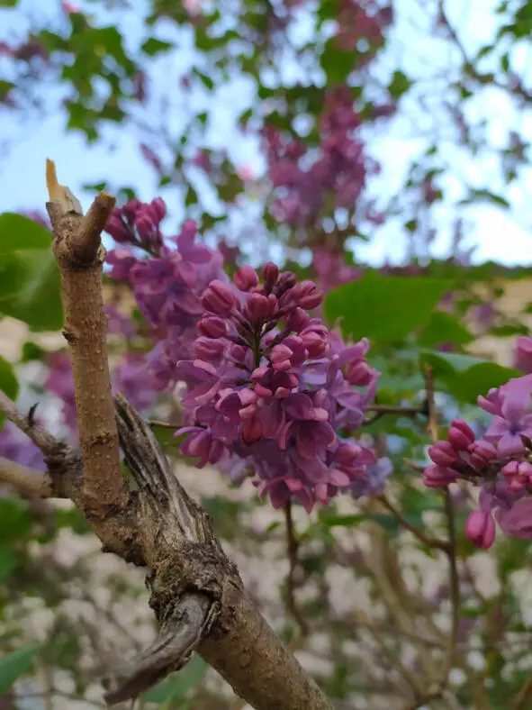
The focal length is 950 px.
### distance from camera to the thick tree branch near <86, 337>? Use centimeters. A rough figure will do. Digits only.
29

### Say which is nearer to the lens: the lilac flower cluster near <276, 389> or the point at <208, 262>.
lilac flower cluster near <276, 389>

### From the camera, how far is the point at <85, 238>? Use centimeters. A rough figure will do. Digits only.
27

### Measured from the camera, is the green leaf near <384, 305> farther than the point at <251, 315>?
Yes

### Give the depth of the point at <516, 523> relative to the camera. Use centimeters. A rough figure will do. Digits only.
31

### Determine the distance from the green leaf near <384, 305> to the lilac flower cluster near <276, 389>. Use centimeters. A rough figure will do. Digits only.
15

